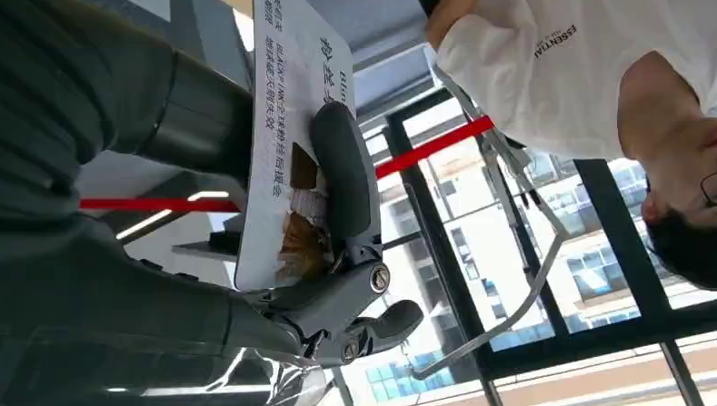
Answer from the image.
Prompt: Which sits closer to the camera, point (431, 308) or point (158, 192), in this frame?
Response: point (158, 192)

Prompt: How far off is point (431, 308) from point (86, 173) (feet)?
Response: 9.1

Prompt: Could you check which is nearer to the camera, point (109, 192) or point (179, 30)?
Response: point (179, 30)

Prompt: Please tell me the depth of point (170, 237) as seen from the camera. Report lengths in feet.
Response: 8.8

